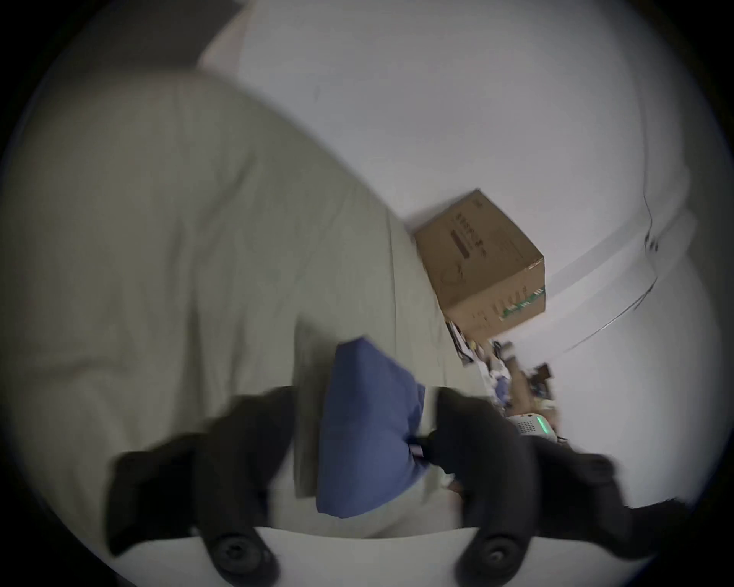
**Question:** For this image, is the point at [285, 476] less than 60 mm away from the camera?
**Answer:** no

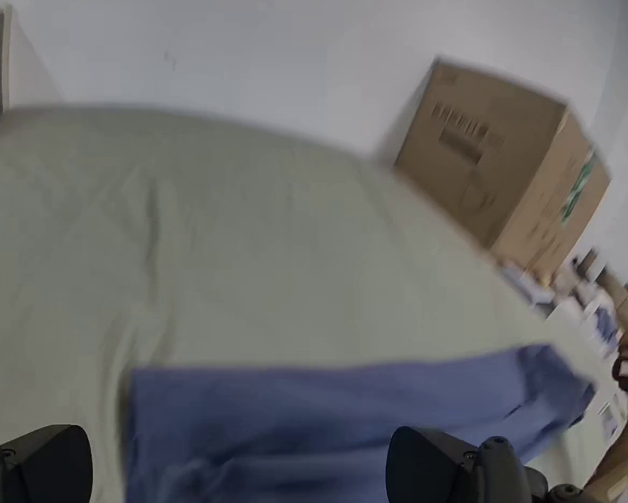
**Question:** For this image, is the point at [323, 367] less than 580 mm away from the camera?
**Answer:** yes

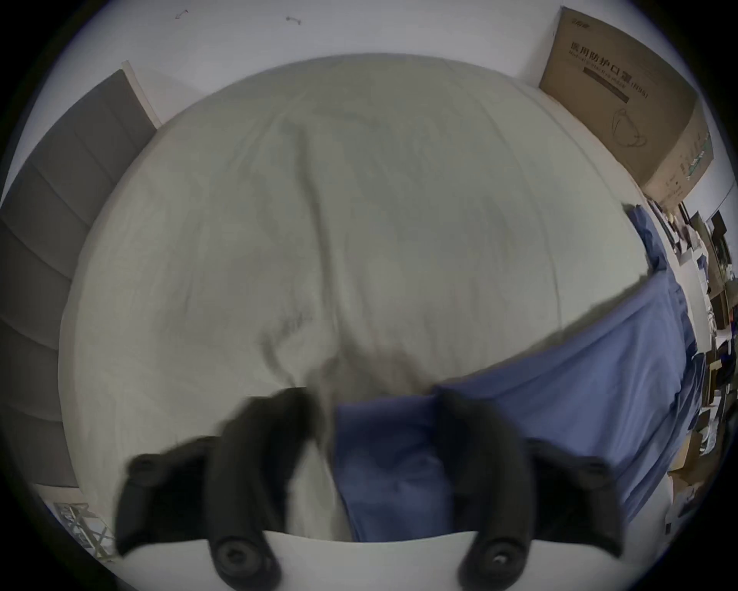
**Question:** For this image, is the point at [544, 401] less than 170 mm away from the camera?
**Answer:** yes

